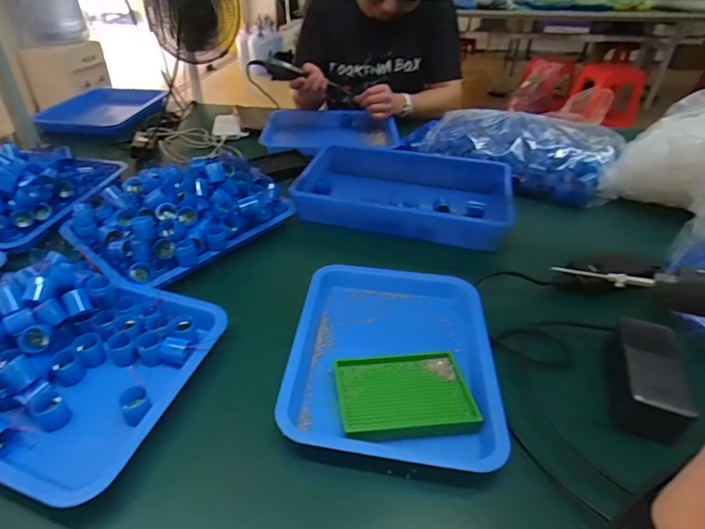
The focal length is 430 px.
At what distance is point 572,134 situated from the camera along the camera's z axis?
89.3 centimetres

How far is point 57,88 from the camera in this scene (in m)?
2.014

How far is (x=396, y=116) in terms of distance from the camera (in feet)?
3.996

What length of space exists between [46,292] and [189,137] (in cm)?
69.4

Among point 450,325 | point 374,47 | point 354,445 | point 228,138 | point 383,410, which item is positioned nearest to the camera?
point 354,445

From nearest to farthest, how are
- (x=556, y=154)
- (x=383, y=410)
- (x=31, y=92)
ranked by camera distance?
(x=383, y=410)
(x=556, y=154)
(x=31, y=92)

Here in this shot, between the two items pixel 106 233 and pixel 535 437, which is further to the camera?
pixel 106 233

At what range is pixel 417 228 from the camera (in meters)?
0.744

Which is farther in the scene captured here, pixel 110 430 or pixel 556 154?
pixel 556 154

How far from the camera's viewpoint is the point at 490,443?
0.427 metres

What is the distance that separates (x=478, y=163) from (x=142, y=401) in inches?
29.67

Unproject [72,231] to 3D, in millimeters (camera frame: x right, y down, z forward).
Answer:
(-449, -53, 641)

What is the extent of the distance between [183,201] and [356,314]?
326 millimetres

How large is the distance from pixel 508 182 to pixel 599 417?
1.523ft

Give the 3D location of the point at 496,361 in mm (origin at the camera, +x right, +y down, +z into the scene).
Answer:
(160, 110, 500)

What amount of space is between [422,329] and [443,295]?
0.062 m

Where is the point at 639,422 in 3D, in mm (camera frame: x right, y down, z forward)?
(295, 164, 477)

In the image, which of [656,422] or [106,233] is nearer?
[656,422]

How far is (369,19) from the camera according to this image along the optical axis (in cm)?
118.6

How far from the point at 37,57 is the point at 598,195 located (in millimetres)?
2431

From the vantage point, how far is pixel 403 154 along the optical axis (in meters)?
0.948

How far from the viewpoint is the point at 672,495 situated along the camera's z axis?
0.234 m

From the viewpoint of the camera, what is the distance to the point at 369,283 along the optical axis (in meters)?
0.628
